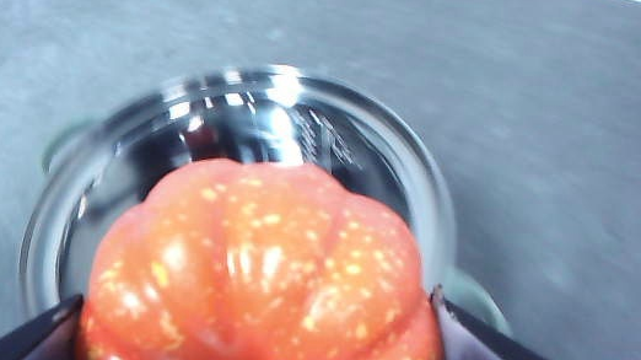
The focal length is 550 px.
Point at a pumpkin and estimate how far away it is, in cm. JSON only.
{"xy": [257, 283], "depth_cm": 10.5}
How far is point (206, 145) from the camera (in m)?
0.38
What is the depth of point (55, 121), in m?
0.59
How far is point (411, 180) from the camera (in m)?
0.31
